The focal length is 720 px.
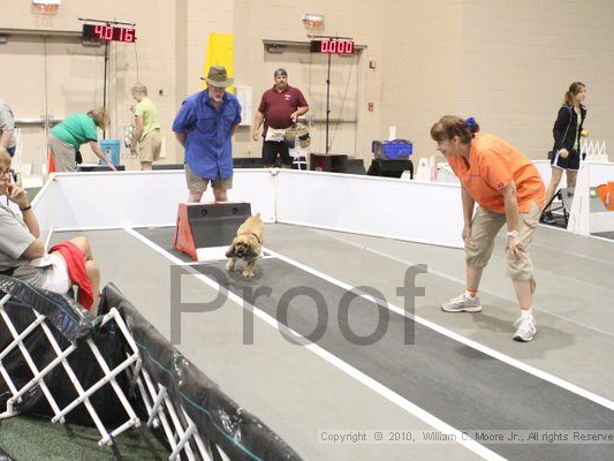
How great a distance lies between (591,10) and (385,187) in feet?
28.1

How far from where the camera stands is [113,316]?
2953 millimetres

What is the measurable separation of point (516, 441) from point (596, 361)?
1325 mm

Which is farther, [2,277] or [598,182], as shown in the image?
[598,182]

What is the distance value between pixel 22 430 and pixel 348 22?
38.8 feet

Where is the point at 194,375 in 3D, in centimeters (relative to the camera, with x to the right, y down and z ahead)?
(-37, 48, 238)

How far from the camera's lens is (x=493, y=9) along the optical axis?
12.6m

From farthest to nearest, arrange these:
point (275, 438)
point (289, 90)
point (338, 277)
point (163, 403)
1. point (289, 90)
2. point (338, 277)
3. point (163, 403)
4. point (275, 438)

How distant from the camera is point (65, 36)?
11610 millimetres

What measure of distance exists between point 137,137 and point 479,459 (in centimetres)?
803

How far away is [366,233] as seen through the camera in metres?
7.69

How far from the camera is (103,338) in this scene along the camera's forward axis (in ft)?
9.93

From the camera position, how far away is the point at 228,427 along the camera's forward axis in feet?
6.97

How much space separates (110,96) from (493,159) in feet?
29.7

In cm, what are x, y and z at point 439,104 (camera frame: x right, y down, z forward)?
(234, -223, 1284)

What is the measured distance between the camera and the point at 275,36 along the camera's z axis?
42.9 feet

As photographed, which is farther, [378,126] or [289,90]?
[378,126]

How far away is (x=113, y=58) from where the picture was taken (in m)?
11.9

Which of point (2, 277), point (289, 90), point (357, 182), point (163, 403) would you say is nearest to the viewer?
point (163, 403)

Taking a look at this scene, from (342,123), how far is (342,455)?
38.0 feet

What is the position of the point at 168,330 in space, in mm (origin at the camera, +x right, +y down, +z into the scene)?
(-869, 626, 4528)

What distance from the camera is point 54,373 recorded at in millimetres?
3216
